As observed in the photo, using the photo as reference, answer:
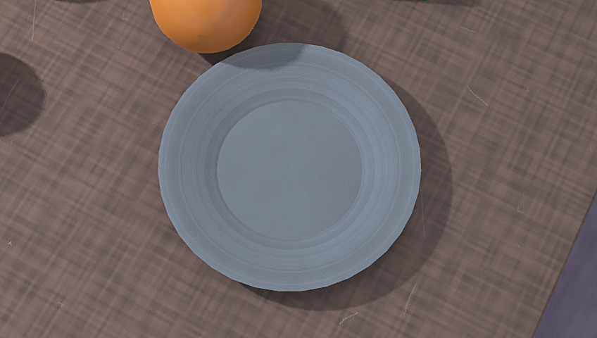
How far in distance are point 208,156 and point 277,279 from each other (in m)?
0.099

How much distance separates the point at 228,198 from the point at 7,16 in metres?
0.214

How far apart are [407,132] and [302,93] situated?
7.9 cm

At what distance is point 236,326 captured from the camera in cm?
57.9

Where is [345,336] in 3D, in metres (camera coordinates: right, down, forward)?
(0.030, 0.107, 0.577)

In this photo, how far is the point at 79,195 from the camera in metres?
0.607

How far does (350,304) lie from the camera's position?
0.584 metres

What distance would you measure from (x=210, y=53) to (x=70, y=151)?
0.119 metres

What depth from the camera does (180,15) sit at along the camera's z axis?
0.586 metres

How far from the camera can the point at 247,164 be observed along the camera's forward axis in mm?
610

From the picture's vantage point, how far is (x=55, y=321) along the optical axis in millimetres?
580

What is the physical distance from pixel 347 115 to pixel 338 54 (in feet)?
0.140

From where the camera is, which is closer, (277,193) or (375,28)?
(277,193)

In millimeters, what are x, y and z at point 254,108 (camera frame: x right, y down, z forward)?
(-30, -42, 623)

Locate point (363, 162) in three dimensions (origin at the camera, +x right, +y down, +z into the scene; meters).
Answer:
(0.044, -0.005, 0.611)

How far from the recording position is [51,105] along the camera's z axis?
24.73 inches

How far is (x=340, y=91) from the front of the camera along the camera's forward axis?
621mm

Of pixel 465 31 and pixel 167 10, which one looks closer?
pixel 167 10

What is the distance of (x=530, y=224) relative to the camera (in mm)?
602

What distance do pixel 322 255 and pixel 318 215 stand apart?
0.030m

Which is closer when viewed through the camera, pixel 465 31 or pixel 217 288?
pixel 217 288
